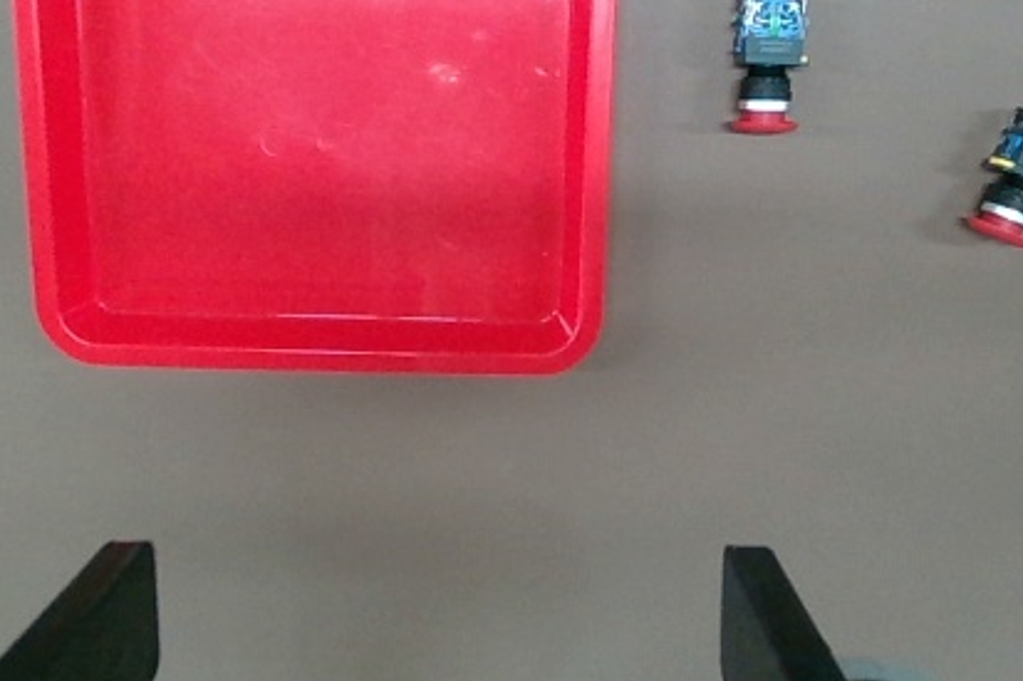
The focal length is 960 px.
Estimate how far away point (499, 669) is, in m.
0.64
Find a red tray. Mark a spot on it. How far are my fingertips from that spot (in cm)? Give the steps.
Where the fingertips would meet: pixel (442, 567), depth ≈ 16.4 cm
Red tray: pixel (40, 172), depth ≈ 54.3 cm
Forward = object depth - fingertip depth = 54.3 - 16.4 = 37.9 cm
Right of the fingertips ≈ -25.2 cm
Down from the fingertips ≈ -8.0 cm
Total distance = sqrt(forward^2 + right^2 + down^2) = sqrt(37.9^2 + (-25.2)^2 + (-8.0)^2) = 46.2 cm
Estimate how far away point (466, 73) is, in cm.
56.3
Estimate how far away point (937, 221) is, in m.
0.59
